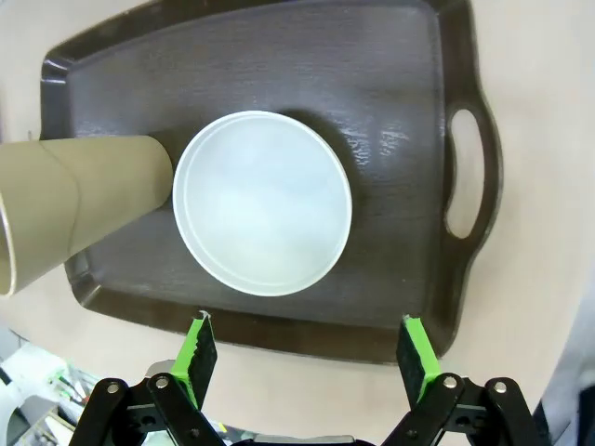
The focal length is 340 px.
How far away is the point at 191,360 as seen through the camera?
110 mm

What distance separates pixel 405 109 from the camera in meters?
0.206

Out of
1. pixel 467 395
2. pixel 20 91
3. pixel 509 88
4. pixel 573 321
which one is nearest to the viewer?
pixel 467 395

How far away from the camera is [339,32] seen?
201 mm

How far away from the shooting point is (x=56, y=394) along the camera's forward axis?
65.4 centimetres

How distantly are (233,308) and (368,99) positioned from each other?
8.11 inches

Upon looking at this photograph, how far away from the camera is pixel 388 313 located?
0.256m

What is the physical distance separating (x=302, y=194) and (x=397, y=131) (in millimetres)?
78

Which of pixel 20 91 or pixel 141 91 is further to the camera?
pixel 20 91

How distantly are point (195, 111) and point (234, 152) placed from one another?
0.061 m

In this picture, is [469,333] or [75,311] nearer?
[469,333]

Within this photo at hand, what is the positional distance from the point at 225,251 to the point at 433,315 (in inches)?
6.47

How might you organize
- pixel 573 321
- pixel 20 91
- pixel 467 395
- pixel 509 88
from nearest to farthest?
pixel 467 395 < pixel 509 88 < pixel 573 321 < pixel 20 91

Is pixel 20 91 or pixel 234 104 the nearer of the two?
pixel 234 104

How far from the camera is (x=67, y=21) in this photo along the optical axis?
0.253 metres

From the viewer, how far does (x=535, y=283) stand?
0.726ft

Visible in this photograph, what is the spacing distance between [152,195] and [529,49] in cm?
30.7

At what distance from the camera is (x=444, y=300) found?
0.759 feet

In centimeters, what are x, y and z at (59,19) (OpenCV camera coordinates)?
(-26.7, -23.7, 25.4)

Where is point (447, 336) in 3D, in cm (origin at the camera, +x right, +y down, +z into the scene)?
(11.1, 7.9, 22.7)

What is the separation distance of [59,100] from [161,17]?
153 millimetres

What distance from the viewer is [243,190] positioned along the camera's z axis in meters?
0.235

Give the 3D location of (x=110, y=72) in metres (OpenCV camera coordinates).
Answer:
(-0.172, -0.144, 0.252)
